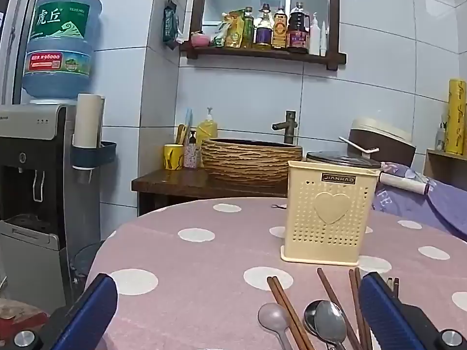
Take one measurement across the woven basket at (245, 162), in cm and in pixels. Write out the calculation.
Physical span: about 14.3 cm
Edges: (249, 183), (252, 141)
Span in pixels = sqrt((252 - 249)^2 + (183 - 141)^2) = 42 px
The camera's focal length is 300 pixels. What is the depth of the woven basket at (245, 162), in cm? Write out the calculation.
Depth = focal length * physical span / span in pixels = 300 * 14.3 / 42 = 102.1 cm
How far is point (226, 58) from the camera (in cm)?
132.6
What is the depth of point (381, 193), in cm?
94.2
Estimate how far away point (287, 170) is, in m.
1.029
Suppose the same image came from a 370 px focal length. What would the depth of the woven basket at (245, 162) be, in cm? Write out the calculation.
Depth = focal length * physical span / span in pixels = 370 * 14.3 / 42 = 126.0 cm
